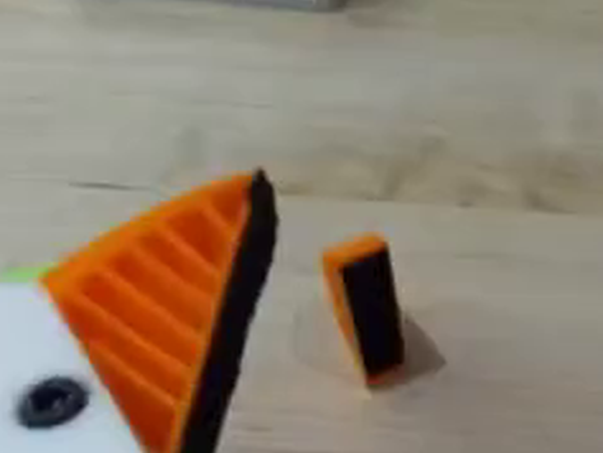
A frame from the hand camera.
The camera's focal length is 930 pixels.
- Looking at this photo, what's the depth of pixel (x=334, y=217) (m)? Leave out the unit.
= 0.455
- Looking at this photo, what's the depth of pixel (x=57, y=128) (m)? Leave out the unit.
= 0.528
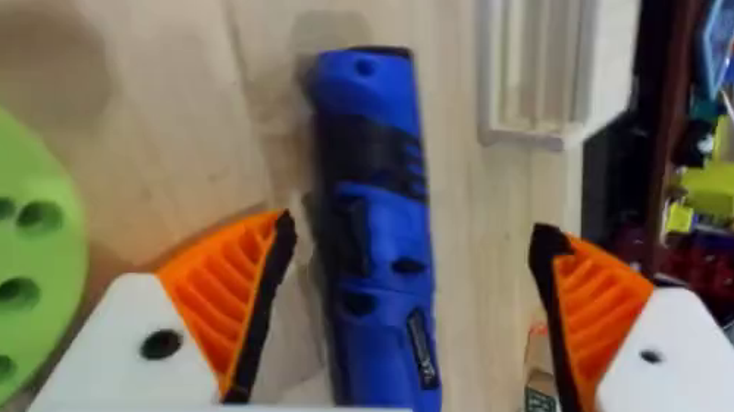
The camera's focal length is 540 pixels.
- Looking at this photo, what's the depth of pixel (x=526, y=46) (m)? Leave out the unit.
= 0.293
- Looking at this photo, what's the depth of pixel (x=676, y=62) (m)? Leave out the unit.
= 1.064
